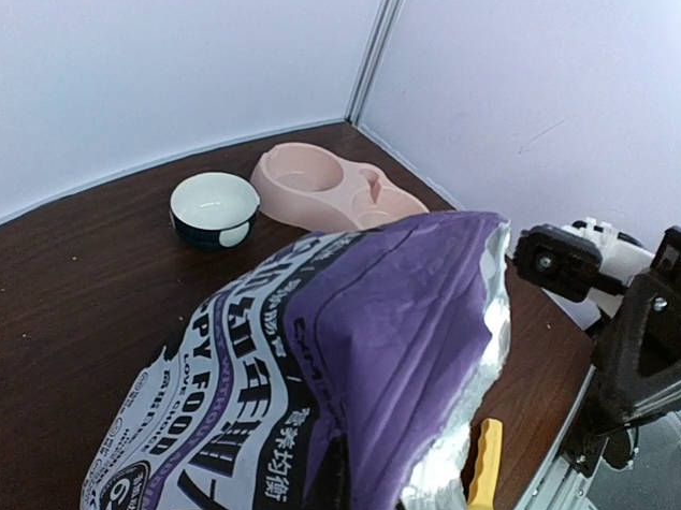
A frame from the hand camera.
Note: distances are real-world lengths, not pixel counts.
**What is the distance between pixel (130, 193) and pixel (63, 419), measured point to point?**
34.2 centimetres

**At what distance from the camera does pixel (394, 207) appear?**
56.6 centimetres

**How far is pixel (130, 193) from me, looking through this camera?**
48.5 centimetres

**How far is pixel (63, 419) from me, looking through this camera?**
26.3 centimetres

**Please compute the straight-line distance between pixel (569, 479) and pixel (196, 203).**
61.8 centimetres

**Measure how far pixel (622, 30) and pixel (576, 76) are from each other.**
11.7 centimetres

**Relative to the camera, is pixel (569, 479) farther off than pixel (576, 76)?**
No

